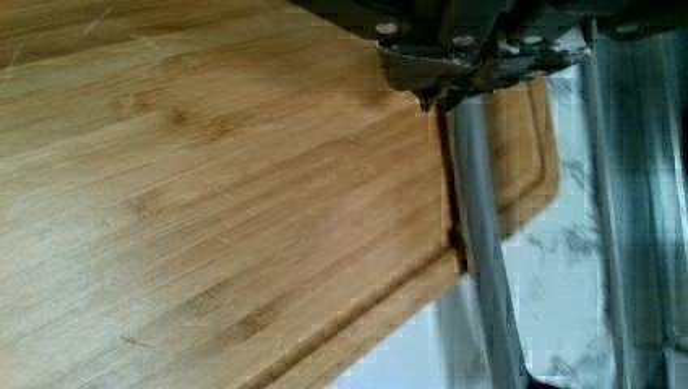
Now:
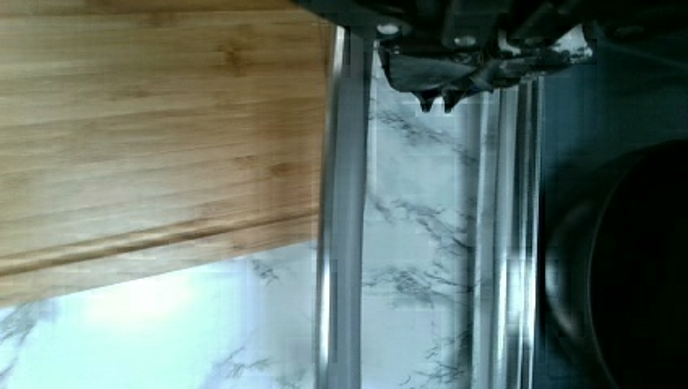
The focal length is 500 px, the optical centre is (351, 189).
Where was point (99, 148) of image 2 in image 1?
[366, 167]
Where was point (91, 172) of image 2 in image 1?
[365, 197]
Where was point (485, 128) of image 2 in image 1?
[603, 74]
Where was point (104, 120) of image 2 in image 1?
[365, 133]
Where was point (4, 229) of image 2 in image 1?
[303, 290]
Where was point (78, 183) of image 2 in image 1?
[357, 214]
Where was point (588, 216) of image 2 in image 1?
out of view
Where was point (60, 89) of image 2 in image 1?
[321, 104]
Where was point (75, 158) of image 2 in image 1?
[349, 184]
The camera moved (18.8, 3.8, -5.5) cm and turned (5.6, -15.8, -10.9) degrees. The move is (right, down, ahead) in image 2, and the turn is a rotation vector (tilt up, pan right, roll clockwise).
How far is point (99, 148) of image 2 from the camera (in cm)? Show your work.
In image 1: (366, 167)
Lens distortion: small
Corrected for the turn = (366, 167) rotated by (-5.6, 15.8, 10.9) degrees = (508, 233)
Disparity in x = 508 − 99 = 409 px
Pixels from centre = 508 − 351 = 157 px
Depth = (focal length × move right − pixels from centre × move ahead) / disparity = (500 × 18.8 − 157 × (-5.5)) / 409 = (9400 − (-863.5)) / 409 = 10263.5 / 409 = 25.1 cm
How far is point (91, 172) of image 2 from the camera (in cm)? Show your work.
In image 1: (365, 197)
Lens distortion: small
Corrected for the turn = (365, 197) rotated by (-5.6, 15.8, 10.9) degrees = (501, 264)
Disparity in x = 501 − 91 = 410 px
Pixels from centre = 501 − 351 = 150 px
Depth = (focal length × move right − pixels from centre × move ahead) / disparity = (500 × 18.8 − 150 × (-5.5)) / 410 = (9400 − (-825)) / 410 = 10225 / 410 = 24.9 cm
